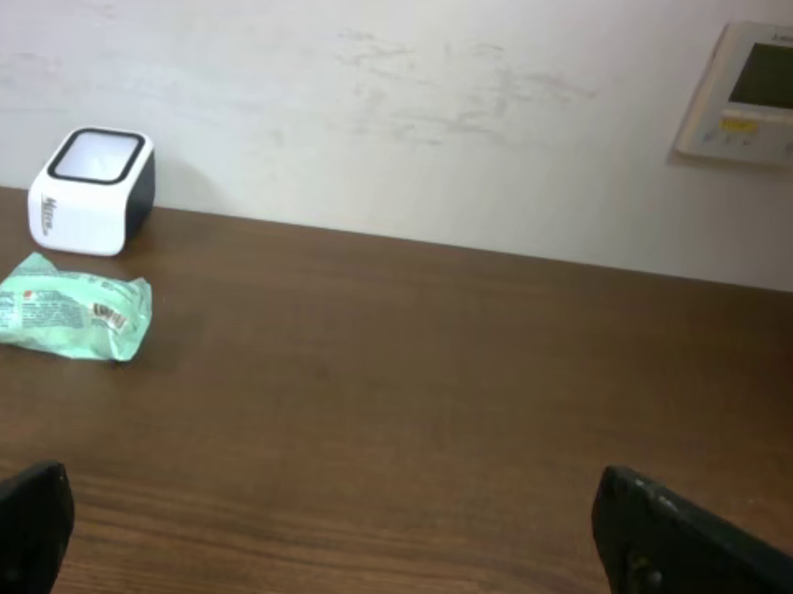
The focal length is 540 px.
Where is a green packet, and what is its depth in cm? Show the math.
Pixel: (68, 314)
Edge pixels: (46, 350), (59, 272)
Apparent span = √((59 − 46)² + (350 − 272)²) = 79 px
Actual span ≈ 5.4 cm
Distance = focal length × actual span / apparent span = 540 × 5.4 / 79 = 36.9 cm
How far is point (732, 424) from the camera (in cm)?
39.8
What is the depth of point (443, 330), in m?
0.465
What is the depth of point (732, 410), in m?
0.415
